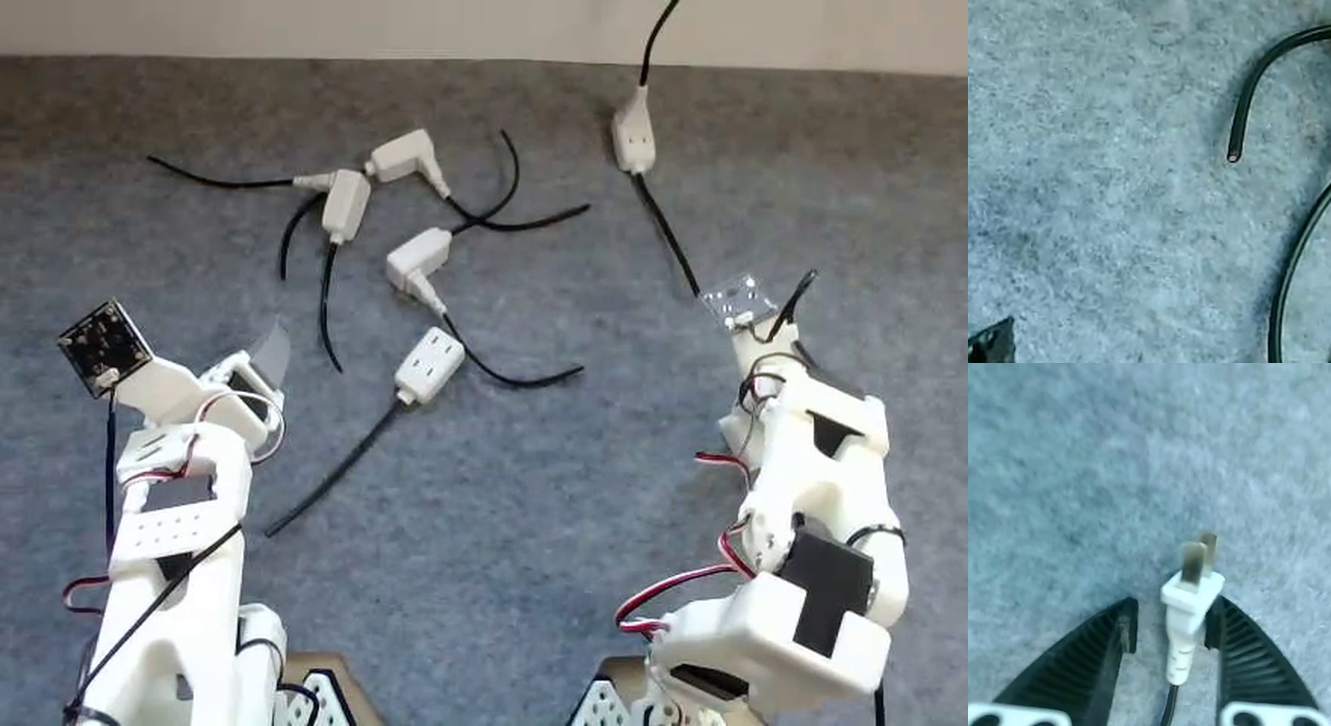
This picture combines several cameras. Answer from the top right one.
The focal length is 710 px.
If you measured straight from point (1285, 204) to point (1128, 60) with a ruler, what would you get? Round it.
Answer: 0.06 m
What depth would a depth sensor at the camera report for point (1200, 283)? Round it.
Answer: 0.19 m
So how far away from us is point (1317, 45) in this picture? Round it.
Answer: 0.25 m
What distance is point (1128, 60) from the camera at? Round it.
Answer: 0.21 m
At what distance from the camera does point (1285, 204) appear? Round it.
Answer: 0.21 m
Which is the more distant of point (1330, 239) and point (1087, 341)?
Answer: point (1330, 239)
